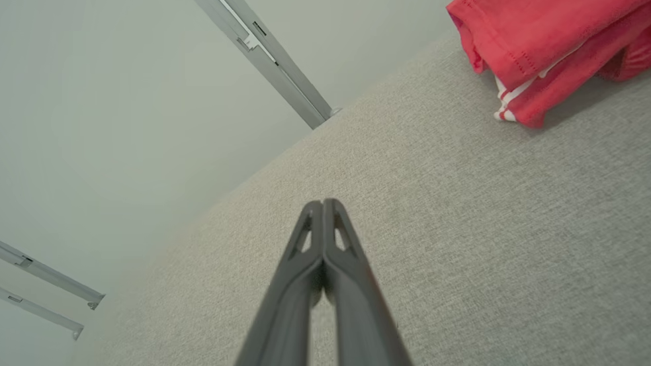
the garment @ 577,26 distance from viewpoint ... 18 centimetres
Euclidean the garment @ 577,26–the surface at 284,53 ... 62 centimetres
farther from camera (the surface at 194,274 vs the surface at 406,265) ... the surface at 194,274
the surface at 284,53 depth (from camera) ... 72 centimetres
